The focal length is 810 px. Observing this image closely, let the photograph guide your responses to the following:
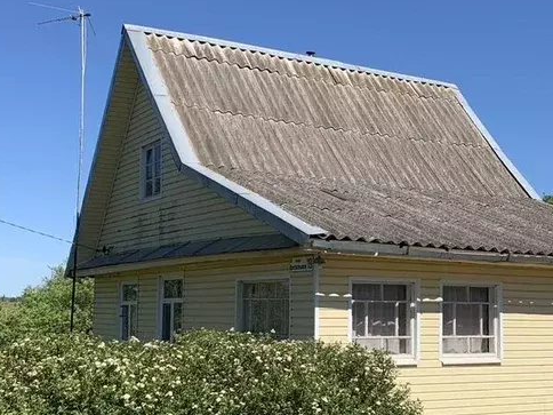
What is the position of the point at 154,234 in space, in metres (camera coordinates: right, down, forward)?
(-2.38, 0.55, 16.29)

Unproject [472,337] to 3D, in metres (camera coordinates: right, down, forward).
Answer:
(3.06, 2.03, 12.36)

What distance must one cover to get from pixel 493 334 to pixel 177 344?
7319 millimetres

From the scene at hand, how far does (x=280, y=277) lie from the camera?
473 inches

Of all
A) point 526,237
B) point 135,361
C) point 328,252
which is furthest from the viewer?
point 526,237

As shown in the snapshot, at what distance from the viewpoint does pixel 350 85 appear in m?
18.4

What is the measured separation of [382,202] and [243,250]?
9.71 ft

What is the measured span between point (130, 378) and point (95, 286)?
15.0 metres

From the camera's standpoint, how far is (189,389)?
16.9 feet

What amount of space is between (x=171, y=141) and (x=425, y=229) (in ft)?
16.2

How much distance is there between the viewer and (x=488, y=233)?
41.0 feet

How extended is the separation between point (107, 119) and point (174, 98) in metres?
3.37

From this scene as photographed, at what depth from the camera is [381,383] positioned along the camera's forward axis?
19.9 ft

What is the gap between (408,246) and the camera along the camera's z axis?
1086 cm

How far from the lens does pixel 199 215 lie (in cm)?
1450

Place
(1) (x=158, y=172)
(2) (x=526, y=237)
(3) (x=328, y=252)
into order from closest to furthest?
(3) (x=328, y=252) → (2) (x=526, y=237) → (1) (x=158, y=172)

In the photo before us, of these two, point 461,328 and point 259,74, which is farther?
point 259,74

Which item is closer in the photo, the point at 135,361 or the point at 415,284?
the point at 135,361

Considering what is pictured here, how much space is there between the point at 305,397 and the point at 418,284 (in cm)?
674

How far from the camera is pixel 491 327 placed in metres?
12.5

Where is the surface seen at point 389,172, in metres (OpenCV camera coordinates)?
(2.25, -0.70, 16.02)

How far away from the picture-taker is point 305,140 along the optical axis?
1583cm

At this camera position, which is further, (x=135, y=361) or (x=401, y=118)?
(x=401, y=118)
